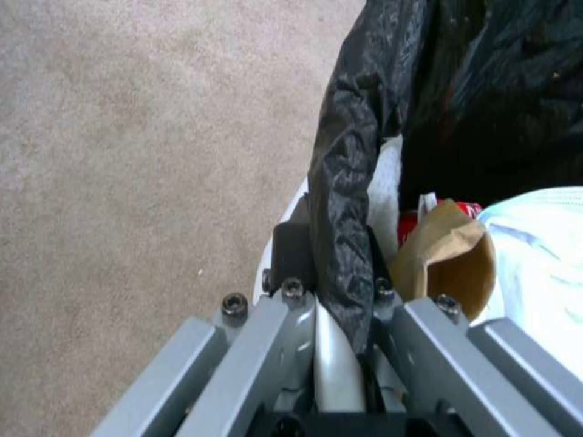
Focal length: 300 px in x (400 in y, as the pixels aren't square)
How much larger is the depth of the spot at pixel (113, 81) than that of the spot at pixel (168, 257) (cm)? 8cm
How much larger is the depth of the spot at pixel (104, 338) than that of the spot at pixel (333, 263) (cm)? 30cm
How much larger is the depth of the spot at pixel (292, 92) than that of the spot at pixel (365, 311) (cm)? 64cm
